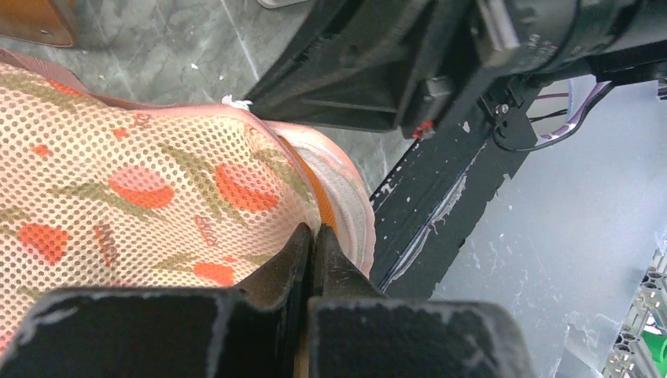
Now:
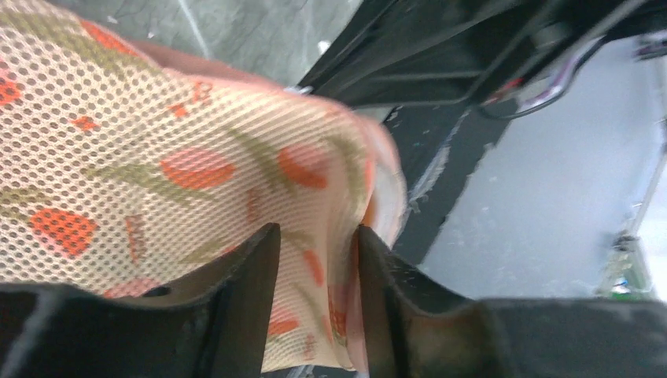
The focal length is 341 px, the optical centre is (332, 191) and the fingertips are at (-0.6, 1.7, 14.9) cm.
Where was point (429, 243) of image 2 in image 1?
[449, 264]
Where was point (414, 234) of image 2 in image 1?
[434, 254]
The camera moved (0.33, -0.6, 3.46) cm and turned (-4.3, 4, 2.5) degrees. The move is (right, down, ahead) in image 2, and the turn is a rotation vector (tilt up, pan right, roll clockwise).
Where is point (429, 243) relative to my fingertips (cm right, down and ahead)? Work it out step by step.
Match in image 1: (449, 264)
Lens distortion: small
Corrected for the turn = (449, 264) rotated by (4.3, -4, -2.5) degrees = (424, 232)
Disparity in y = 232 − 243 = -11 px
Pixels from centre = 232 − 191 = 41 px
Depth = (focal length × move down − pixels from centre × move ahead) / disparity = (341 × (-0.6) − 41 × 3.46) / (-11) = (-204.6 − 141.86) / (-11) = -346.46 / (-11) = 31.5 cm
Right of the camera = (x − centre x) × depth / focal length = (429 − 332) × 31.5 / 341 = 9.0 cm
Down from the camera = (y − centre y) × depth / focal length = (243 − 191) × 31.5 / 341 = 4.8 cm
Offset = (right, down, depth) − fingertips = (9.0, 4.8, 31.5) − (-0.6, 1.7, 14.9) = (9.6, 3.1, 16.6) cm
Between the fingers? no
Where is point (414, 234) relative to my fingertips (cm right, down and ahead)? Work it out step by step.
Match in image 1: (434, 254)
Lens distortion: small
Corrected for the turn = (434, 254) rotated by (4.3, -4, -2.5) degrees = (410, 223)
Disparity in y = 223 − 234 = -11 px
Pixels from centre = 223 − 191 = 32 px
Depth = (focal length × move down − pixels from centre × move ahead) / disparity = (341 × (-0.6) − 32 × 3.46) / (-11) = (-204.6 − 110.72) / (-11) = -315.32 / (-11) = 28.7 cm
Right of the camera = (x − centre x) × depth / focal length = (414 − 332) × 28.7 / 341 = 6.9 cm
Down from the camera = (y − centre y) × depth / focal length = (234 − 191) × 28.7 / 341 = 3.6 cm
Offset = (right, down, depth) − fingertips = (6.9, 3.6, 28.7) − (-0.6, 1.7, 14.9) = (7.5, 1.9, 13.8) cm
Between the fingers? no
